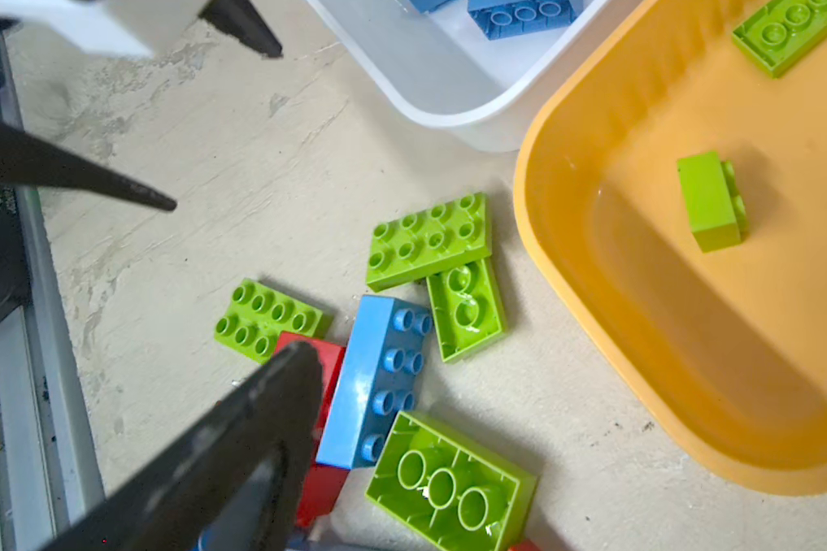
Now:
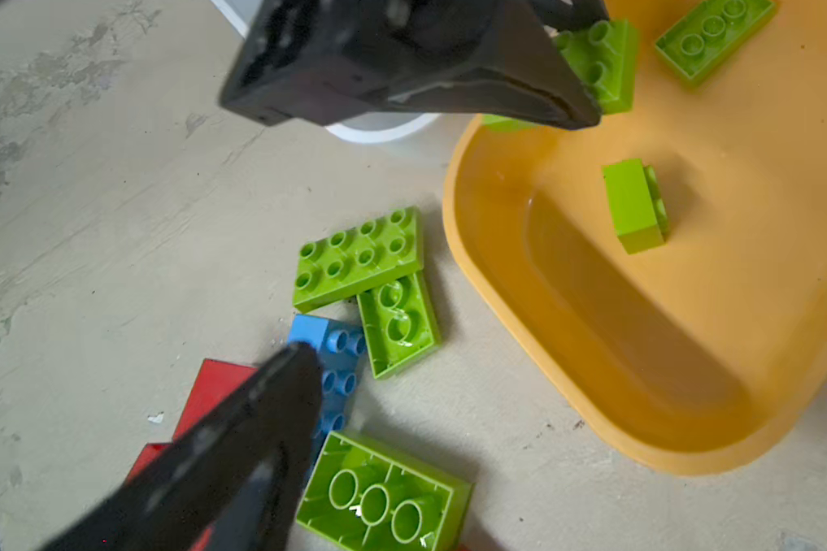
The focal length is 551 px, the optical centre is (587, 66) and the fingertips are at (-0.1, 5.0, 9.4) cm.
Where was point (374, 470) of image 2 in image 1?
[441, 453]
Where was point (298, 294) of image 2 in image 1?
[370, 273]
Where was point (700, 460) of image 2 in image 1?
[779, 477]
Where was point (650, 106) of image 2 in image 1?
[727, 97]
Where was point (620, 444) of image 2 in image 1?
[693, 450]
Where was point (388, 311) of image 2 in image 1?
[456, 295]
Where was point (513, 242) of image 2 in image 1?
[582, 233]
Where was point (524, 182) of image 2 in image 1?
[594, 172]
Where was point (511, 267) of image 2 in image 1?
[580, 259]
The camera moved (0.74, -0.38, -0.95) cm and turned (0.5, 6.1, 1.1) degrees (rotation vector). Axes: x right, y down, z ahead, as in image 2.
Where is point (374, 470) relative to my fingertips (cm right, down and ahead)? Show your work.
Same point in image 1: (441, 453)
Lens distortion: small, but non-square pixels can throw off triangulation
Estimated depth ≈ 23.7 cm
Right of the camera ≈ -9.2 cm
Down from the camera ≈ 16.3 cm
From the fingertips = (right, down, depth) - fingertips = (-9.2, 16.3, 23.7) - (-0.1, 5.0, 9.4) = (-9.1, 11.3, 14.3) cm
Would the fingertips close on that exact spot? no
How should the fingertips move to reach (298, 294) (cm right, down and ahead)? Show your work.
Same point in image 1: (370, 273)
Lens distortion: small
With the camera's turn undone = (370, 273) rotated by (-0.5, -6.1, -1.1) degrees = (302, 294)
Parallax in x = 302 - 298 = 4 px, too small to triangulate
Estimated depth ≈ 27.2 cm
Right of the camera ≈ -14.3 cm
Down from the camera ≈ 10.6 cm
From the fingertips = (right, down, depth) - fingertips = (-14.3, 10.6, 27.2) - (-0.1, 5.0, 9.4) = (-14.2, 5.6, 17.8) cm
Would the fingertips close on that exact spot? no
